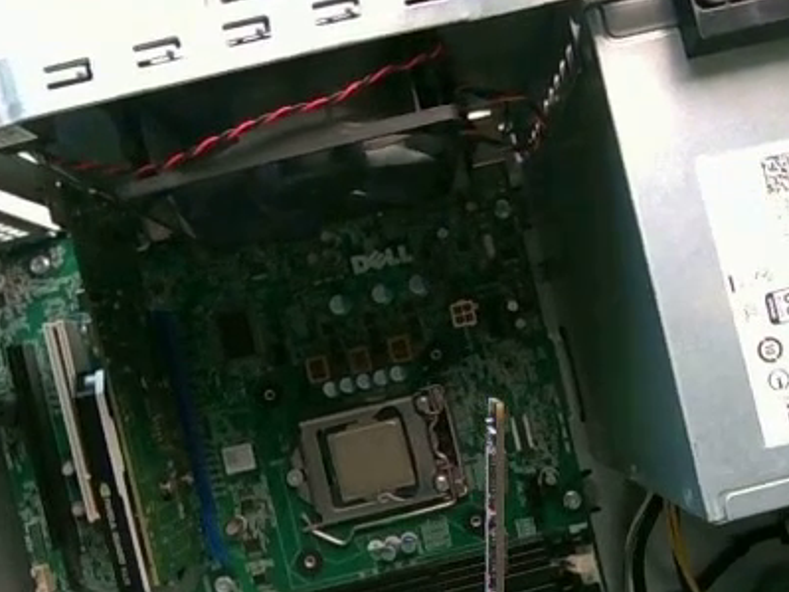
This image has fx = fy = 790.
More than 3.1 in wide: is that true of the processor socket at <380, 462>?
No.
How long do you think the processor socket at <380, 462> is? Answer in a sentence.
Physically, the processor socket at <380, 462> is about 2.7 in in length.
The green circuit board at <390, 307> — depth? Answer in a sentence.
The camera is separated from the green circuit board at <390, 307> by 13.6 in.
